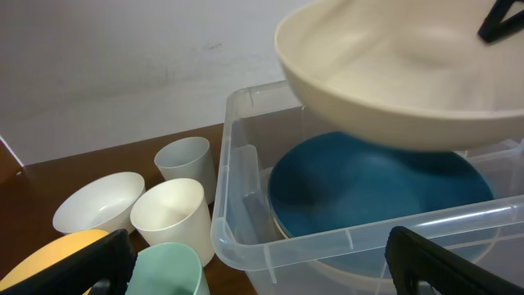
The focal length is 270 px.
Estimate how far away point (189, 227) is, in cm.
25.4
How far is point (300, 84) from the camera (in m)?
0.17
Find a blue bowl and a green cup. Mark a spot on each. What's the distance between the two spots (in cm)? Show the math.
Blue bowl: at (348, 183), depth ≈ 32.3 cm
Green cup: at (168, 274), depth ≈ 23.3 cm
Gap across the image ≈ 20.0 cm
Depth gap = 32.3 - 23.3 = 9.0 cm
Straight-line distance = √(gap across the image² + depth gap²) = √(20.0² + 9.0²) = 21.9 cm
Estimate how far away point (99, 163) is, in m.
0.59
